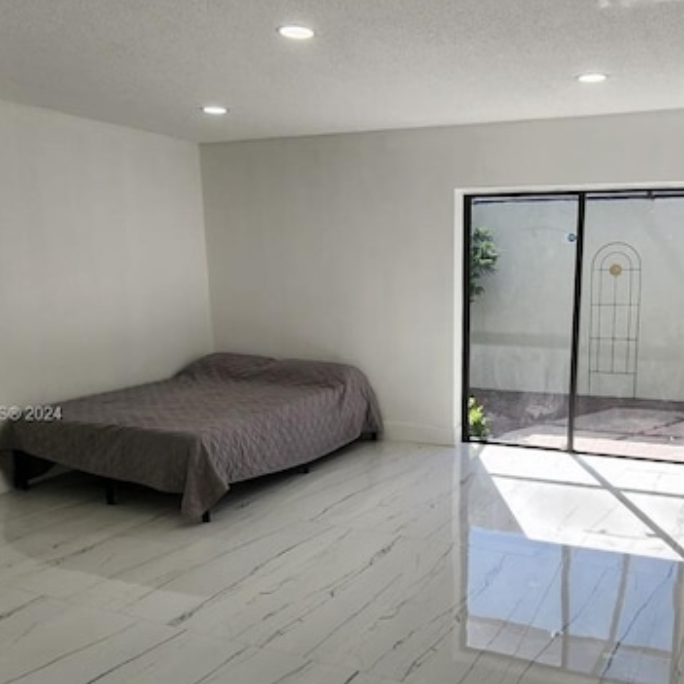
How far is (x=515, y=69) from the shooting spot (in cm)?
360

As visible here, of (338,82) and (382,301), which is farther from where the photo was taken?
(382,301)

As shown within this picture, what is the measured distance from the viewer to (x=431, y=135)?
5312 millimetres

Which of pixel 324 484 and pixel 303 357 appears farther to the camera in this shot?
pixel 303 357

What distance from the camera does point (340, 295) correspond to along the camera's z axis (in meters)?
5.80

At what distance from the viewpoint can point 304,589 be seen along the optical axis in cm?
312

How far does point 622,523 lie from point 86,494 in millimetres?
3310

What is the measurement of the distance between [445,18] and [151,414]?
290 cm

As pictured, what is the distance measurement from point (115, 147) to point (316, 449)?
8.55ft

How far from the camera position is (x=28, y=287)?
191 inches

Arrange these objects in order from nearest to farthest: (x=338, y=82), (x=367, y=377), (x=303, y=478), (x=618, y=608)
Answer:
(x=618, y=608) < (x=338, y=82) < (x=303, y=478) < (x=367, y=377)

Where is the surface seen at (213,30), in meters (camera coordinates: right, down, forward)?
(-0.51, -1.27, 3.17)

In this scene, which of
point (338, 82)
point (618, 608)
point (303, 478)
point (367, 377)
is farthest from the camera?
point (367, 377)

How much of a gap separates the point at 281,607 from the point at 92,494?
2131mm

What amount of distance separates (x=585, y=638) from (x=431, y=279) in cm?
330

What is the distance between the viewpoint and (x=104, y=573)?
3.43 m

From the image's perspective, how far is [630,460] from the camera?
16.0 ft

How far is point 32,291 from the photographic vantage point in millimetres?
4879

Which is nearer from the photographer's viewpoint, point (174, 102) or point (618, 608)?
point (618, 608)

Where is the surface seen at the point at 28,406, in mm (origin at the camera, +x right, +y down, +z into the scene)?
(-1995, 441, 4851)

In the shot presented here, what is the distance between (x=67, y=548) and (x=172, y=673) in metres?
1.48

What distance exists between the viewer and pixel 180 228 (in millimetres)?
6077

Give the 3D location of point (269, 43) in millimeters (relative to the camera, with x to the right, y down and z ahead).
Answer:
(-294, -1296, 3329)
